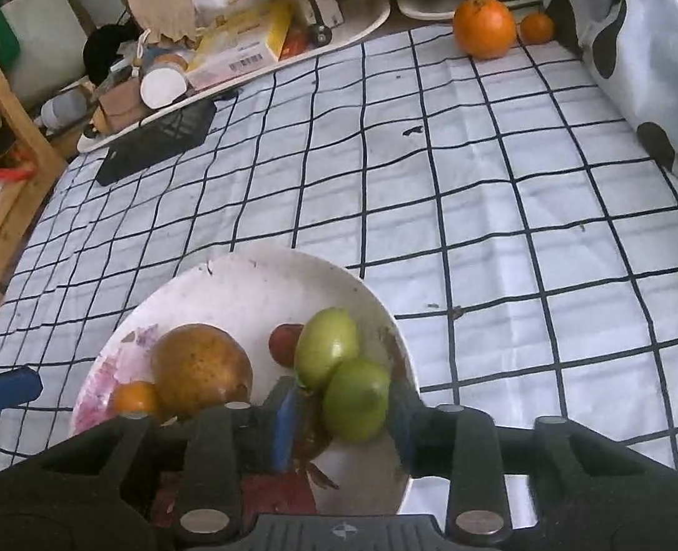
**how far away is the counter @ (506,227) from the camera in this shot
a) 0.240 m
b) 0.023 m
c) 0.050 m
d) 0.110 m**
a) 0.240 m

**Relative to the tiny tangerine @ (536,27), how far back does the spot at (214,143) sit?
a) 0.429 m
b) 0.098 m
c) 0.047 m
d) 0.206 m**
b) 0.098 m

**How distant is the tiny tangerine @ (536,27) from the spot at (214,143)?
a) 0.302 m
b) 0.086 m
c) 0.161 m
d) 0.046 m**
a) 0.302 m

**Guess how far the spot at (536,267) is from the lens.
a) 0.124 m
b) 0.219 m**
b) 0.219 m

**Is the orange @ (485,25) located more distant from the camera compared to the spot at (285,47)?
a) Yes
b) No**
b) No

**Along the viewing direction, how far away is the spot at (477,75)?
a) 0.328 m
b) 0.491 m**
a) 0.328 m

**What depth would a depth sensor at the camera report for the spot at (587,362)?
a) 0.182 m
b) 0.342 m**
a) 0.182 m

